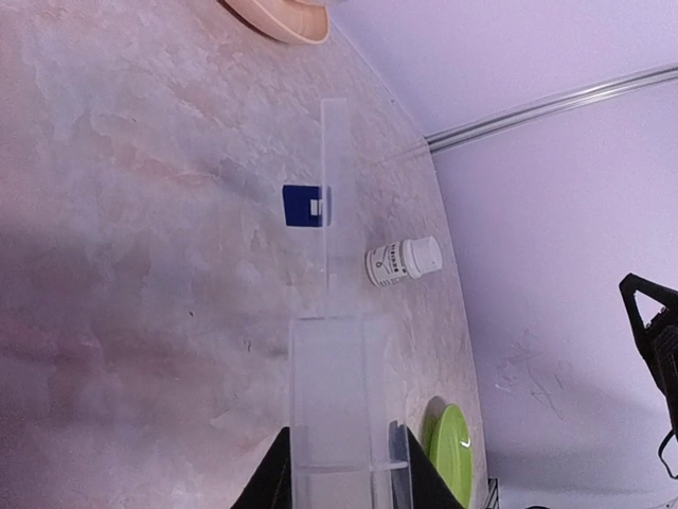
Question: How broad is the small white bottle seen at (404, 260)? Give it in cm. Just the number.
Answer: 3.2

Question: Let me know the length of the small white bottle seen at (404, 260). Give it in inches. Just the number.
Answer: 2.5

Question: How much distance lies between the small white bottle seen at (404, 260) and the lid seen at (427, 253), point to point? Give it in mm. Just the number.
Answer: 20

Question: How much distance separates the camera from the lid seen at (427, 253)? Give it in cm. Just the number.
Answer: 29.4

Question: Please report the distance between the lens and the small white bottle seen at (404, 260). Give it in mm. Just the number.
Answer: 300

